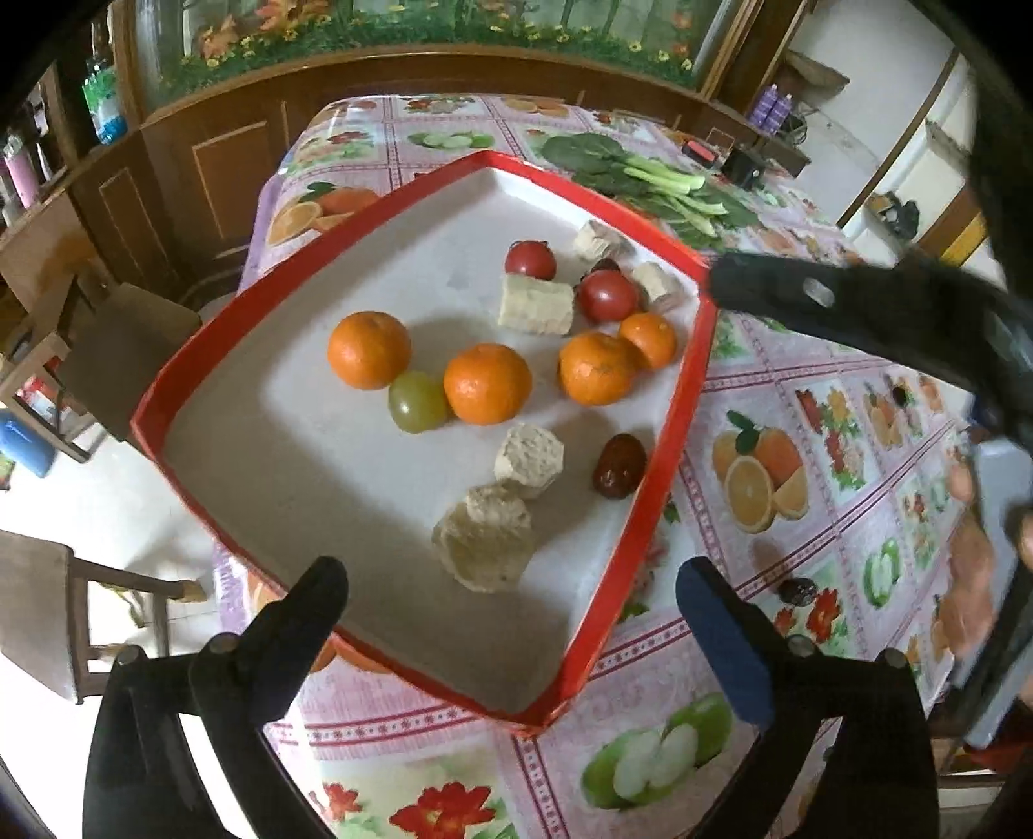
Q: Looking at a transparency of this image from the side where it reads correctly, is the loose dark date to the left or right?
A: Right.
Q: Would nudging the loose dark date rightward in the camera's view give it more room from the green grape at (x=416, y=403)?
A: Yes.
Q: Which image half, left or right, should the arm drop a lid in so it is on the other side from the part of the red-rimmed white tray at (x=678, y=414)?
A: Left.
